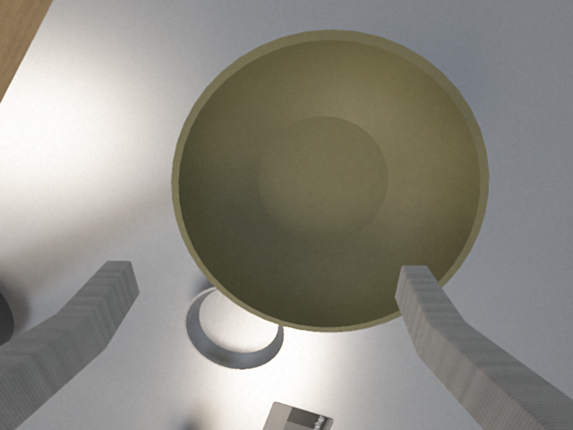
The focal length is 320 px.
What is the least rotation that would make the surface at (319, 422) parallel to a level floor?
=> 0 degrees.
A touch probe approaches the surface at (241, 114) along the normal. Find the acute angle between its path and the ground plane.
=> 44 degrees.
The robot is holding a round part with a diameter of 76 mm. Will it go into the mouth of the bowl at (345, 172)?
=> Yes.
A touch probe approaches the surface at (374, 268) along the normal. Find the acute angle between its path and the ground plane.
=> 46 degrees.
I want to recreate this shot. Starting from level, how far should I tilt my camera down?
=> 69 degrees.
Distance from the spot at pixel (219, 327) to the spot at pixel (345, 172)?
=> 151 mm.
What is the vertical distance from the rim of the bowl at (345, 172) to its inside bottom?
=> 43 mm.
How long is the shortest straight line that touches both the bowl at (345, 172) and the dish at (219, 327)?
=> 22 mm.
